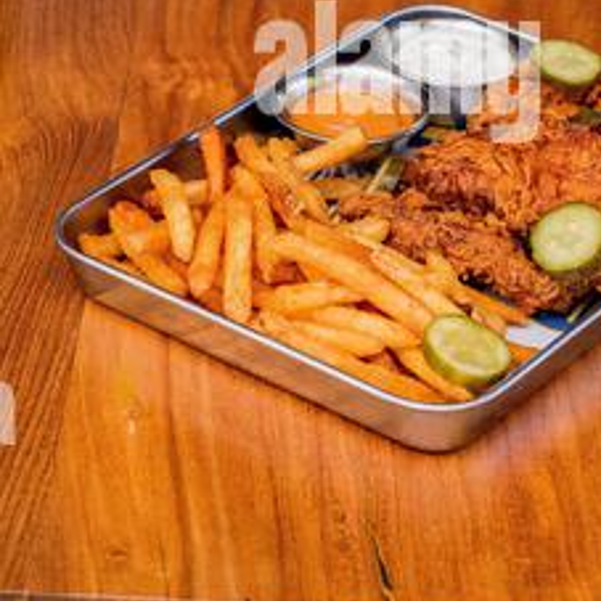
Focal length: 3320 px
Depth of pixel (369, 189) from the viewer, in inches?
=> Looks like 57.7 in.
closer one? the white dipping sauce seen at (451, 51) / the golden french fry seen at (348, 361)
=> Looks like the golden french fry.
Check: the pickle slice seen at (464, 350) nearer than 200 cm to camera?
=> Yes
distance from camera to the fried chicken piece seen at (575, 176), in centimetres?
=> Somewhere near 141.5 cm.
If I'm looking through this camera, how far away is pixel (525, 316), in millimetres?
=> 1382 mm, roughly.
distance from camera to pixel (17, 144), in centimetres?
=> Its depth is about 153.7 cm.
